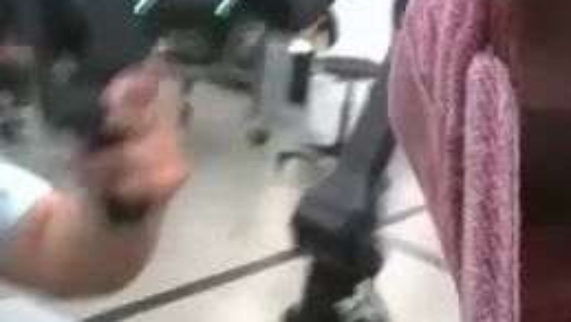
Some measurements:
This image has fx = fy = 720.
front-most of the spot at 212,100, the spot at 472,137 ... The spot at 472,137
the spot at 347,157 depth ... 71.4cm
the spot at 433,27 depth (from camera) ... 8.8cm
